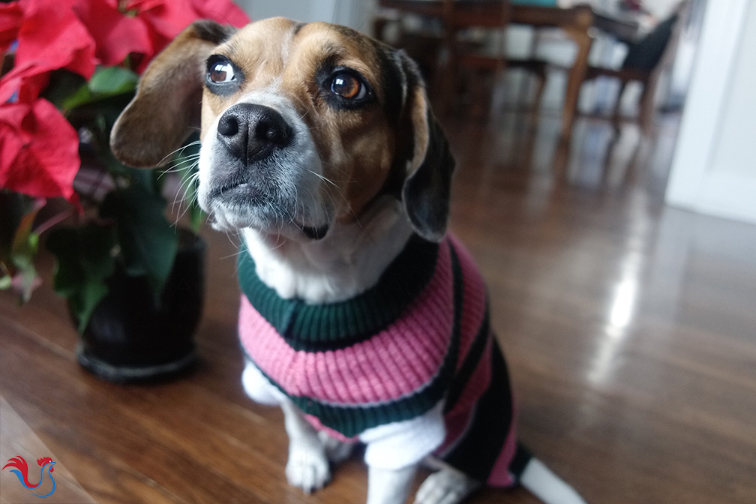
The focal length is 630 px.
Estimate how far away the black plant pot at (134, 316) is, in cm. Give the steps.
Opposite edges: (178, 228), (178, 372)
Actual size ~ 11.5 cm
Size in pixels = 372 - 228 = 144 px
Depth = focal length * actual size / size in pixels = 630 * 11.5 / 144 = 50.3 cm
